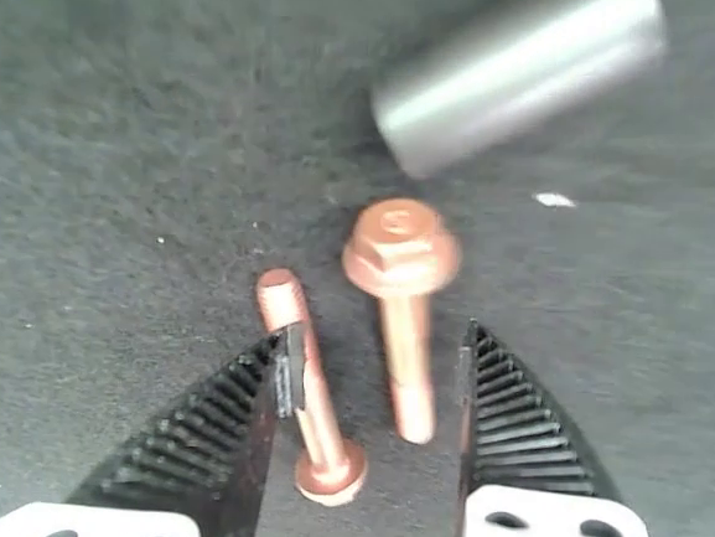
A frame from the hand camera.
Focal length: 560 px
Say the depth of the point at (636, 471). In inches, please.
5.7 inches
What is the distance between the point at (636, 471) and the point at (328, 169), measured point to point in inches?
4.4 inches
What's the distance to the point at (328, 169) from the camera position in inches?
4.0 inches
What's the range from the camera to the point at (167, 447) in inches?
3.6 inches
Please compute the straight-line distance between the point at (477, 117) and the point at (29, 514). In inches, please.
3.3 inches
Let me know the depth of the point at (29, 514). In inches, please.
3.0 inches
